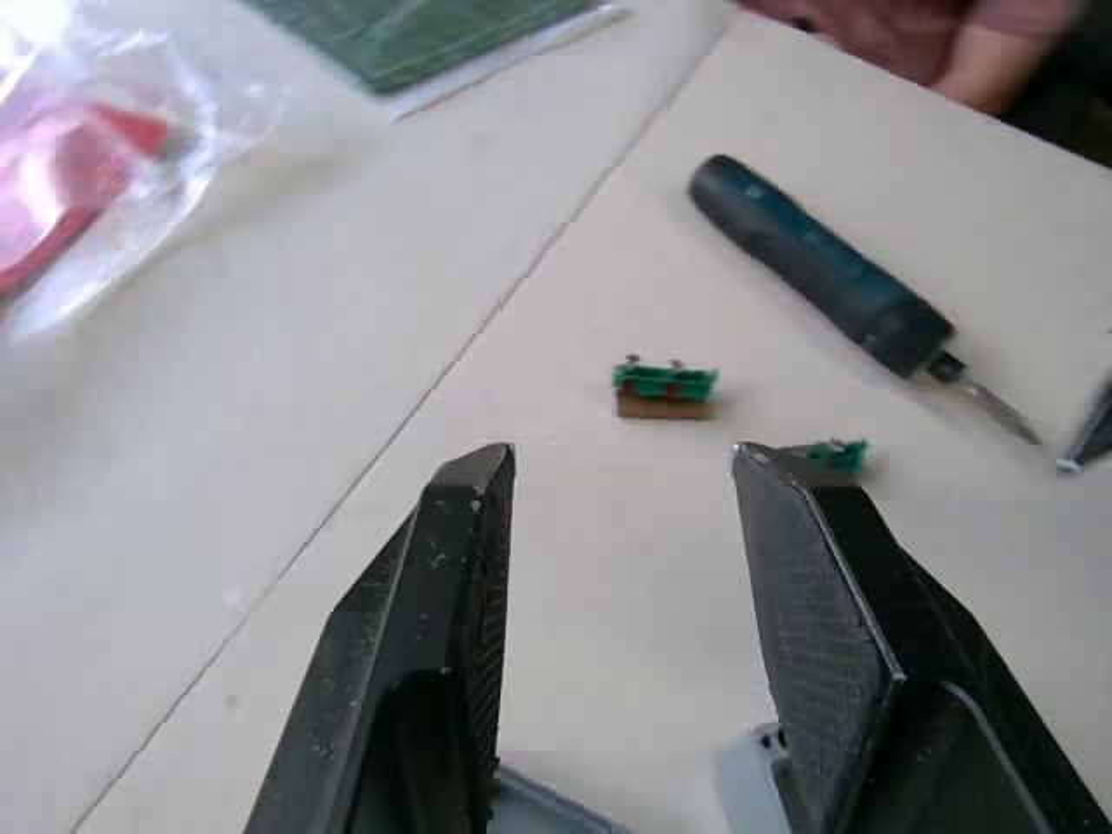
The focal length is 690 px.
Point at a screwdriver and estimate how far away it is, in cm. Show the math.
Pixel: (886, 320)
Edge pixels: (846, 334), (893, 276)
Span in pixels = √((893 - 846)² + (334 - 276)²) = 75 px
True span ≈ 3.7 cm
Distance = focal length · true span / span in pixels = 690 · 3.7 / 75 = 34.0 cm
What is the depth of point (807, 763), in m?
0.07
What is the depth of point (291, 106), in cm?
38.9
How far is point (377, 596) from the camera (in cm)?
6.8
